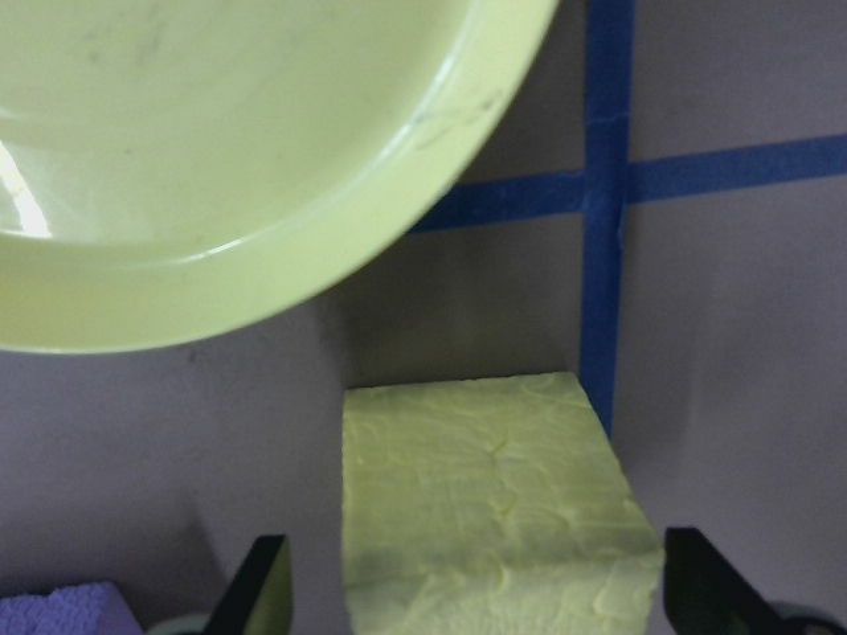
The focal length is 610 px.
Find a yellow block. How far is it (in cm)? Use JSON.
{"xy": [491, 516], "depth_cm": 12.3}
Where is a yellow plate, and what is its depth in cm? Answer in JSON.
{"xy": [238, 172], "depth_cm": 12.7}
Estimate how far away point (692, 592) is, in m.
0.113
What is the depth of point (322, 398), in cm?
16.2
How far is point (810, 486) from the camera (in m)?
0.201
